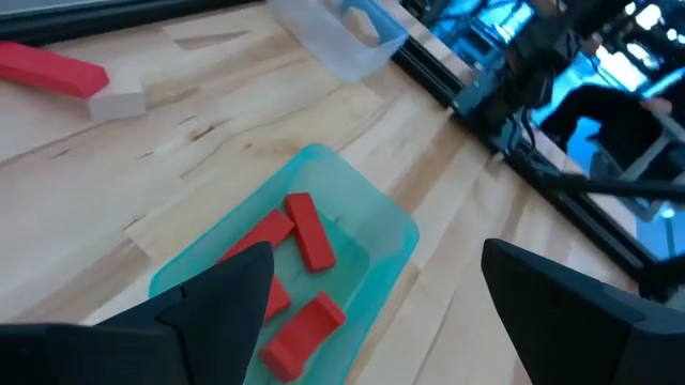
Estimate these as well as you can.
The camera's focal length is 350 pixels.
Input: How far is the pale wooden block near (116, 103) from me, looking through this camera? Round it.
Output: It's 29 cm away.
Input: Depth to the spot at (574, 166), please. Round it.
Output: Around 66 cm.
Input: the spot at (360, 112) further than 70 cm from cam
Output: no
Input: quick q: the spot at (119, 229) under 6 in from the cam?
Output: no
